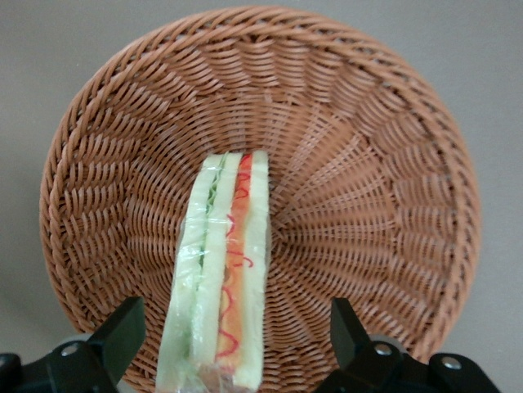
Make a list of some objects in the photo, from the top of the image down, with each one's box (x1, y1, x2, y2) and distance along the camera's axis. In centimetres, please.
1. brown wicker basket: [41, 7, 480, 392]; 23.9 cm
2. wrapped sandwich: [156, 151, 270, 393]; 14.9 cm

